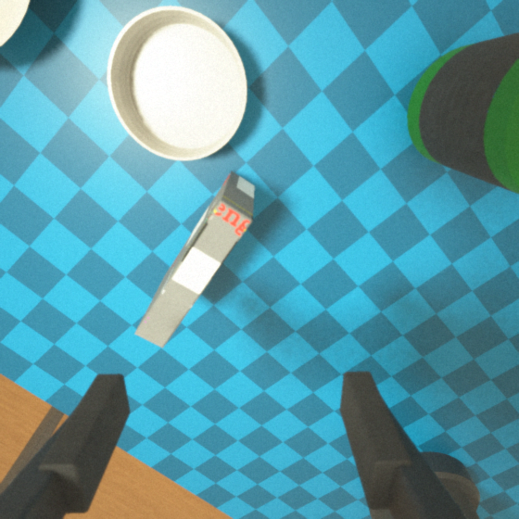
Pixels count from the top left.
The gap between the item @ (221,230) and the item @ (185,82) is 1.4 centimetres.
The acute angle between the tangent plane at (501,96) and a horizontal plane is 90 degrees.
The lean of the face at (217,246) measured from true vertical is 90 degrees.
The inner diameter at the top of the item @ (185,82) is 5.7 centimetres.
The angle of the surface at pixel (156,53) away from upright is 90 degrees.
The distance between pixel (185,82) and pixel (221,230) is 8.0 centimetres.
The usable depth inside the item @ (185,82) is 1.8 centimetres.
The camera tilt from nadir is 25 degrees.
